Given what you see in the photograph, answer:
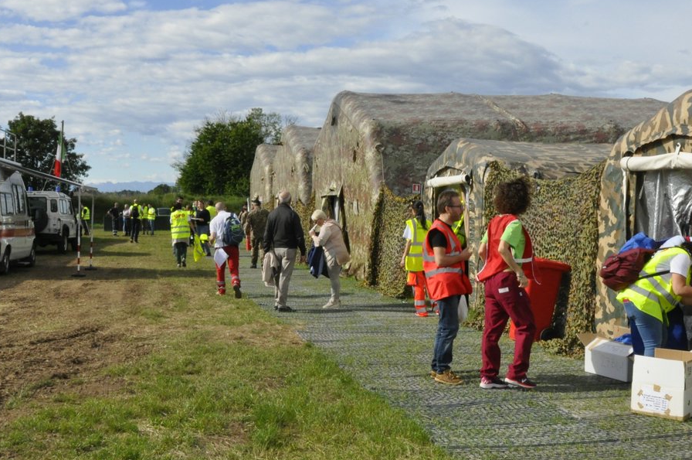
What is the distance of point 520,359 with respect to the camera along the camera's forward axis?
7.91 meters

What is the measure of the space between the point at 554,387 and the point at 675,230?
2.13 meters

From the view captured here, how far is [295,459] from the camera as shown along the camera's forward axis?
19.2 ft

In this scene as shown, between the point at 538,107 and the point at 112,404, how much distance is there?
56.4 feet

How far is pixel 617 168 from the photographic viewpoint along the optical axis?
928 centimetres

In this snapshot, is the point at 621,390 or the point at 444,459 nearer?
the point at 444,459

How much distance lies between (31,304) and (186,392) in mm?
8439

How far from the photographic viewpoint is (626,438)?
6.24 meters

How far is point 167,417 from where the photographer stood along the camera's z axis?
7.00 meters

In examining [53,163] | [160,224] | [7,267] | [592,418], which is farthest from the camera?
[53,163]

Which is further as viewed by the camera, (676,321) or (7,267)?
(7,267)

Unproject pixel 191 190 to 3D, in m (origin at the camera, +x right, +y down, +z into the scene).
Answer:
(-12.73, -3.30, 70.80)

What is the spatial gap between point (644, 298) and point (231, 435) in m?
3.72

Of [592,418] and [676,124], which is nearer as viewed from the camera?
[592,418]

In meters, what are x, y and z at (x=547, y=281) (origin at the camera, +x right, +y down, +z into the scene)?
(2.56, 0.65, 10.62)

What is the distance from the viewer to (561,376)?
862 centimetres

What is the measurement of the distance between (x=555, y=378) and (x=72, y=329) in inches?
269

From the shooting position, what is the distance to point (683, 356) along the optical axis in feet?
22.6

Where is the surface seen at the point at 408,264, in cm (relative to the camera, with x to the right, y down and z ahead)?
(109, 60, 1475)

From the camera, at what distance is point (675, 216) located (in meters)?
8.54

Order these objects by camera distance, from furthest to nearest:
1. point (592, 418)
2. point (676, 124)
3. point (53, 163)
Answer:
point (53, 163), point (676, 124), point (592, 418)

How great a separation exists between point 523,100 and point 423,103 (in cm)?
331

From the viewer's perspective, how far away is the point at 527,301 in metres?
7.51
